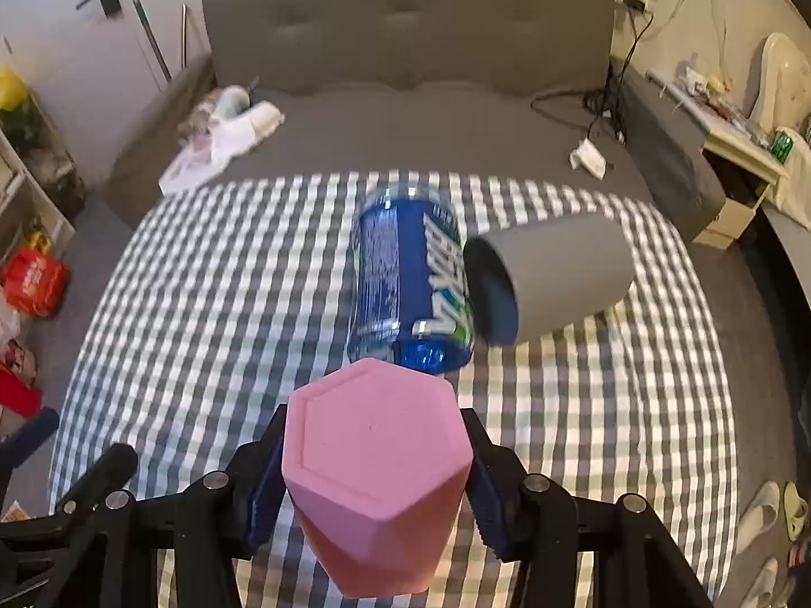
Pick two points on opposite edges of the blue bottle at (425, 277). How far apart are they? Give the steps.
True span ≈ 6.0 cm
Endpoints: (356, 274), (465, 280)
Apparent span = √((465 - 356)² + (280 - 274)²) = 109 px
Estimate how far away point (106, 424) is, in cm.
21.6
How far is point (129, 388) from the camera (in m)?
0.23
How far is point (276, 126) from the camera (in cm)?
76.4
